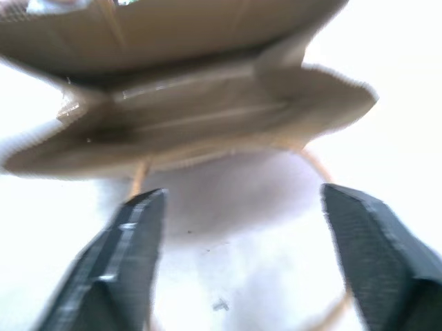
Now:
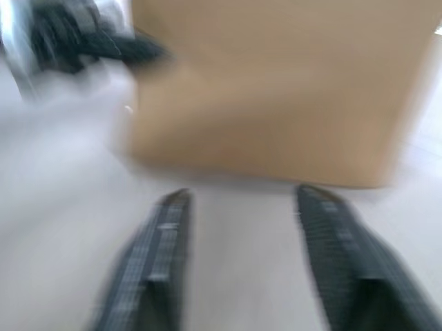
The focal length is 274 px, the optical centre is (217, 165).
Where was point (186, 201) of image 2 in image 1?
on the gripper
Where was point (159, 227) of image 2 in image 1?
on the gripper
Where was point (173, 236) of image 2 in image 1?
on the gripper
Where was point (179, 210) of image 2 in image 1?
on the gripper
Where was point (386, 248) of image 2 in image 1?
on the gripper
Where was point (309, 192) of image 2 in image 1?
on the gripper
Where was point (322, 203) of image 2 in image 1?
on the gripper
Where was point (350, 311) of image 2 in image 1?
on the gripper
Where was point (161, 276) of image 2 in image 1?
on the gripper
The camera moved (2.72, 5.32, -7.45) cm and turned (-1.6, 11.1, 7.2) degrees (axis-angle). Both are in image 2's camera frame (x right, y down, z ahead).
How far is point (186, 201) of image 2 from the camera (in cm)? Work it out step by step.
Match in image 1: it moves with the camera, so can't triangulate
Estimated depth ≈ 8.3 cm
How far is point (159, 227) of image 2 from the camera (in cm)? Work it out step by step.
Match in image 1: it moves with the camera, so can't triangulate
Estimated depth ≈ 7.0 cm
